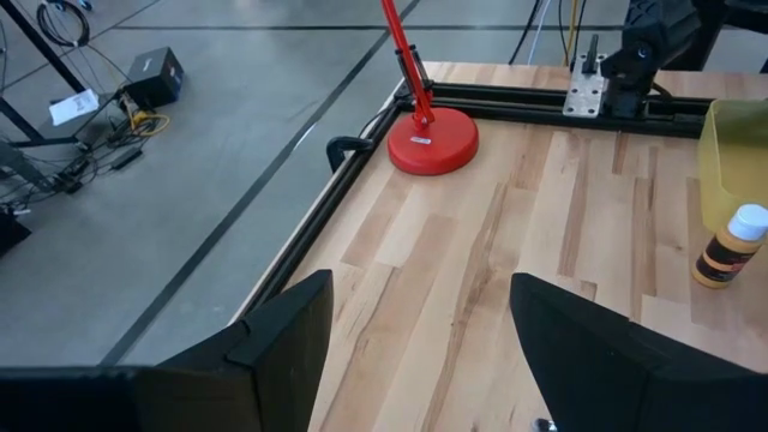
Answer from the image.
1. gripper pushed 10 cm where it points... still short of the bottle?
yes
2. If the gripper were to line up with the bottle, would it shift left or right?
Easy: right.
